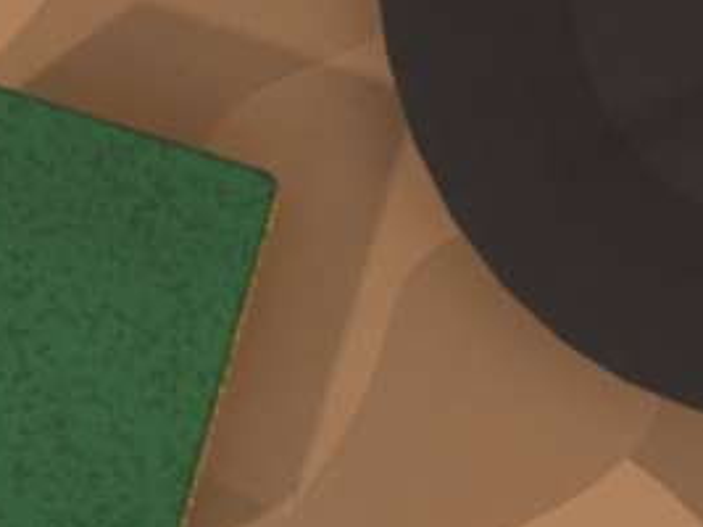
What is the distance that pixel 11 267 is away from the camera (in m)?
0.15

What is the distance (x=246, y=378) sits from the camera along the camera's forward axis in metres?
0.19

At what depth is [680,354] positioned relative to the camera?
0.18m

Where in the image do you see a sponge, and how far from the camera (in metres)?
(43, 359), 0.154 metres

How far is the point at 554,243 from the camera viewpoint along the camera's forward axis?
18.1cm

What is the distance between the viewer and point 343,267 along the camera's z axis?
0.629 feet
